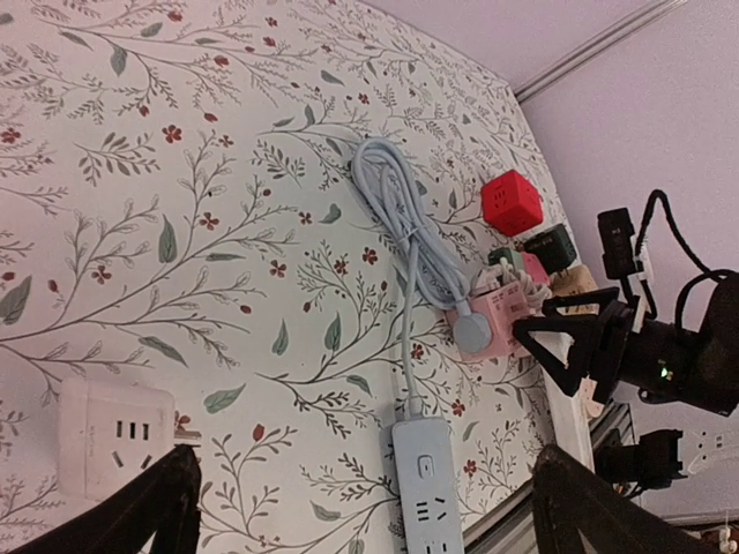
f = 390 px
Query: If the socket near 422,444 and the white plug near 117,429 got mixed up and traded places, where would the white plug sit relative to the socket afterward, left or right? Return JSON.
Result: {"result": "right"}
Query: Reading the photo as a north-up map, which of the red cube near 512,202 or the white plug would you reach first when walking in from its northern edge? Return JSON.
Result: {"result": "the red cube"}
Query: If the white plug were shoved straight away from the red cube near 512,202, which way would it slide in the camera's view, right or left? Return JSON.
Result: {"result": "left"}
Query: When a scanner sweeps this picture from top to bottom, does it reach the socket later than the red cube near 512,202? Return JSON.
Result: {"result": "yes"}
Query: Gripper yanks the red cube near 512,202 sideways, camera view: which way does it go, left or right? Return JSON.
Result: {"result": "left"}
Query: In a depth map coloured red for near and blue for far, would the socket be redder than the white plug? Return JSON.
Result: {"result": "no"}
